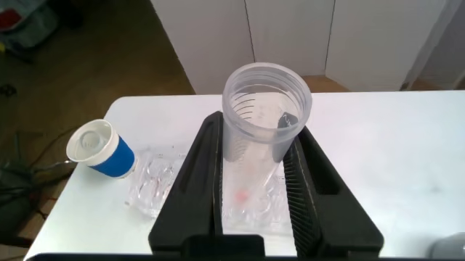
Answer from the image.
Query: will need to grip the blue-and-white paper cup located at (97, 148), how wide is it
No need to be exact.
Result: 3 inches
